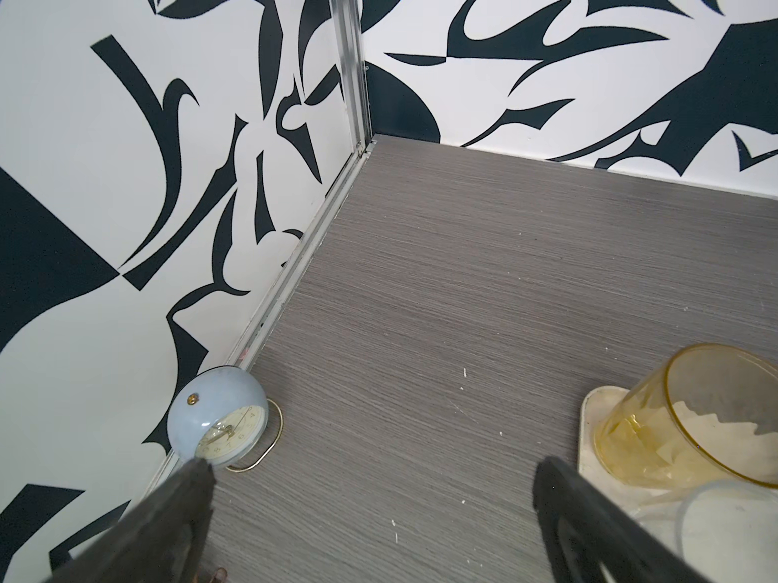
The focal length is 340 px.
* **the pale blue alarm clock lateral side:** left
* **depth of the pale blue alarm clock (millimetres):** 295
